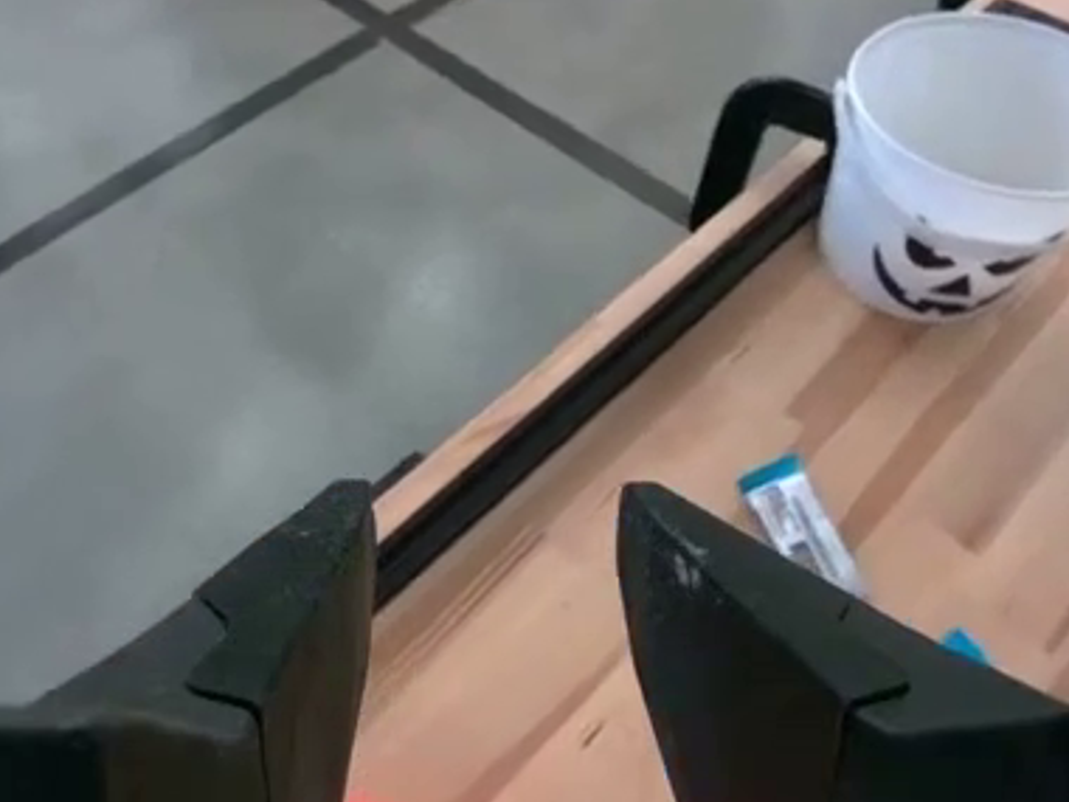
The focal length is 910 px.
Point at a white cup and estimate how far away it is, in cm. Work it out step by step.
Location: (1000, 128)
Edges: (881, 32), (1045, 254)
Span in pixels = √((1045 − 881)² + (254 − 32)²) = 276 px
Actual span ≈ 14.5 cm
Distance from the camera = focal length × actual span / span in pixels = 910 × 14.5 / 276 = 47.8 cm
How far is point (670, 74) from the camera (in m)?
2.02
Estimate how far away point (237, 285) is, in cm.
171.0
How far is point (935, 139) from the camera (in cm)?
52.2
